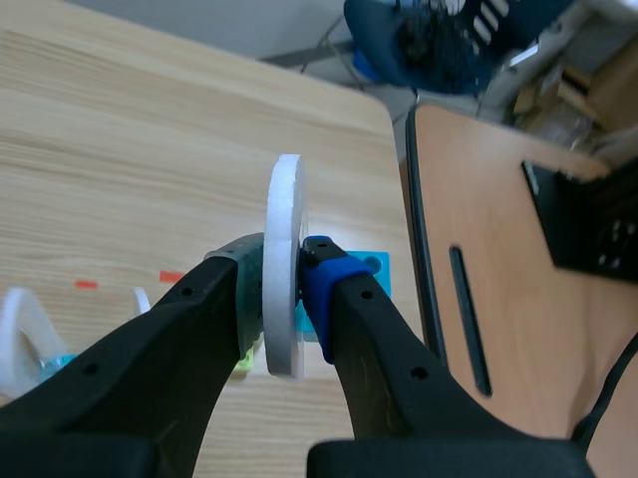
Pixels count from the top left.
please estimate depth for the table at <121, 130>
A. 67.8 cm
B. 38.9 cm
B. 38.9 cm
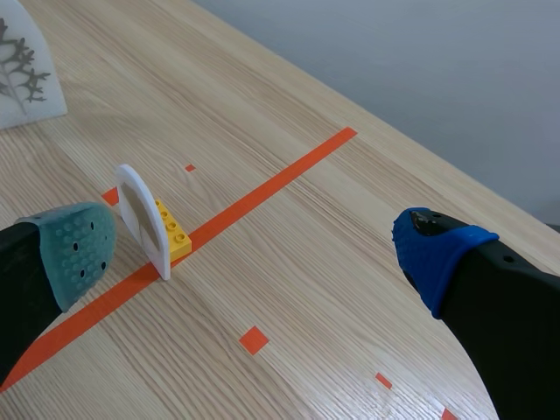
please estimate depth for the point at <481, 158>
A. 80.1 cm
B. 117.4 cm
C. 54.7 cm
B. 117.4 cm
